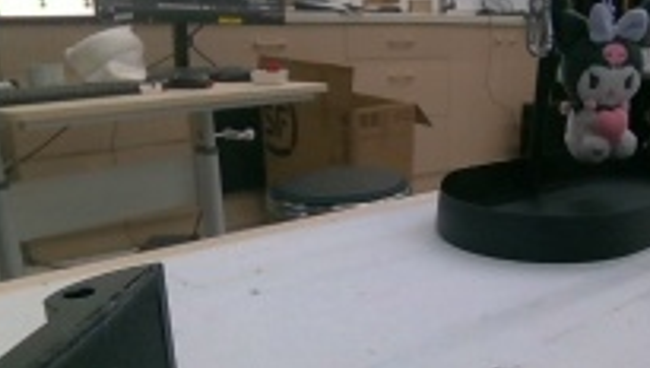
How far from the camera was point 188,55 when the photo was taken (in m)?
2.183

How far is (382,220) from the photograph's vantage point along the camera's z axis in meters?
0.511

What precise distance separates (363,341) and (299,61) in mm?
2281

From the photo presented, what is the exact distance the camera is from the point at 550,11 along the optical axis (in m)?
0.517

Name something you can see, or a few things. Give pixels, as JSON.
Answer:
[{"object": "tray", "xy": [588, 214]}]

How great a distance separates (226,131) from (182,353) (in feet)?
7.061

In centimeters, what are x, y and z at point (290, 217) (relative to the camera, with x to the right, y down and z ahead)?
(-7.0, 7.5, 153.1)

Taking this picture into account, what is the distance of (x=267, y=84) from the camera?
187.7cm

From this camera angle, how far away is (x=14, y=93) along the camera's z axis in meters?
1.575

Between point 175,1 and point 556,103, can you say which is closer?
point 556,103

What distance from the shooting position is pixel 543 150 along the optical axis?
56.6 cm

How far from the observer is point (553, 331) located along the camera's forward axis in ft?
1.013

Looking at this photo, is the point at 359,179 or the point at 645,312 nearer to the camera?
the point at 645,312

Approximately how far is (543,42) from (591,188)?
143mm

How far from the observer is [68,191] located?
6.468 ft

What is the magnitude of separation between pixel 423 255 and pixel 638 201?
8.69 inches

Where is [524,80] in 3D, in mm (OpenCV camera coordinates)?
(1023, -527, 3471)

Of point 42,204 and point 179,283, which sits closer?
point 179,283
